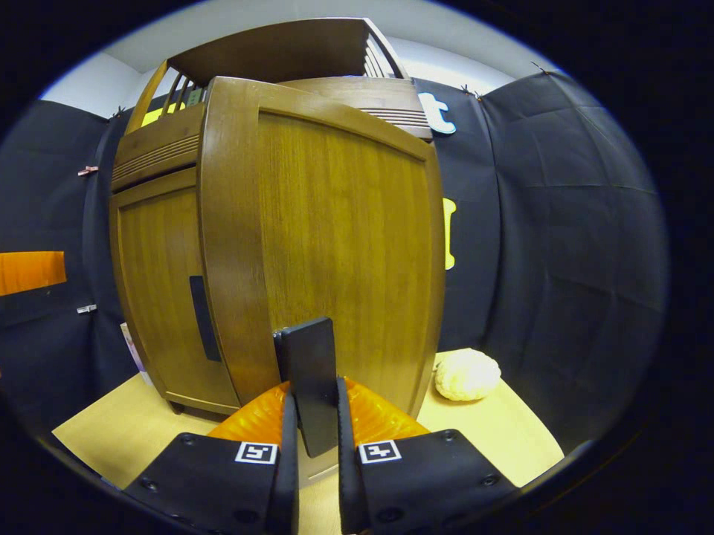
depth to the spot at (248, 102) (millimeters) = 100
the spot at (175, 180) distance from viewpoint (millimeters) = 250
viewer distance to the spot at (251, 420) (millimeters) = 81
the spot at (128, 206) compared to the spot at (271, 275), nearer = spot at (271, 275)
distance the spot at (175, 180) to the spot at (271, 275) (millimeters) = 282
the spot at (487, 235) observed depth (millimeters) = 930
